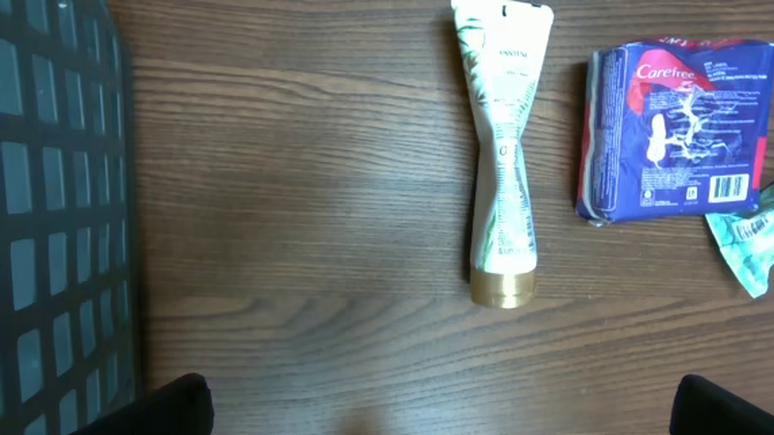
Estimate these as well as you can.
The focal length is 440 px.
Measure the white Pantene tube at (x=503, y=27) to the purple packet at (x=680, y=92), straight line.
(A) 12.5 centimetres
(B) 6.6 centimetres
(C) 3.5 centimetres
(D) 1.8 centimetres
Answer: (A)
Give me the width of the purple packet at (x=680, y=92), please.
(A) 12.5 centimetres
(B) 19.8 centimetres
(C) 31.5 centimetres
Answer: (A)
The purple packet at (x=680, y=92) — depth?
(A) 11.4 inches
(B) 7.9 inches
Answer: (A)
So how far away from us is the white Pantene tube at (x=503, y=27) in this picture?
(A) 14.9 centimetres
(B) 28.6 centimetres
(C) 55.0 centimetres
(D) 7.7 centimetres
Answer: (B)
